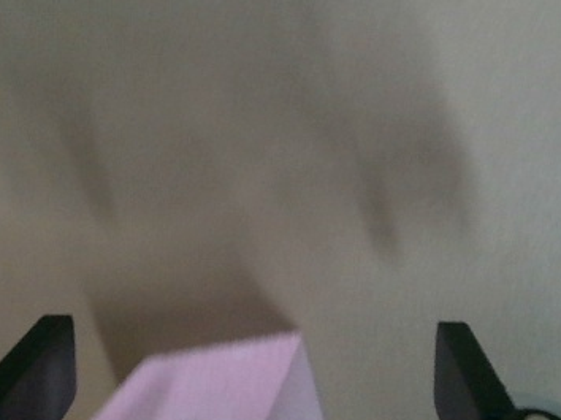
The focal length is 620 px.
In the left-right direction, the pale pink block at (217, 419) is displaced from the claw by 1.1 centimeters to the left.
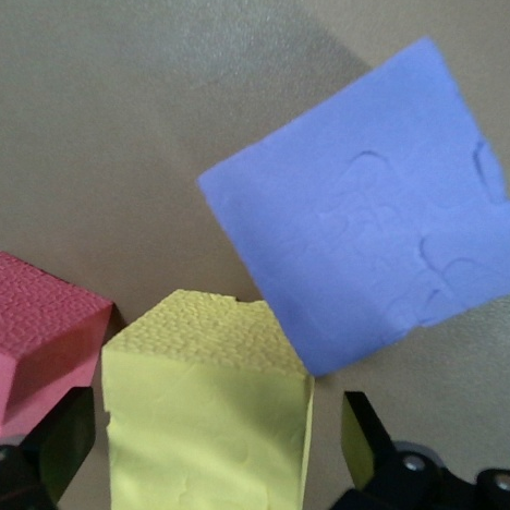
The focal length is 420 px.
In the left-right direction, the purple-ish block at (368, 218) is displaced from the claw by 3.9 centimeters to the right.
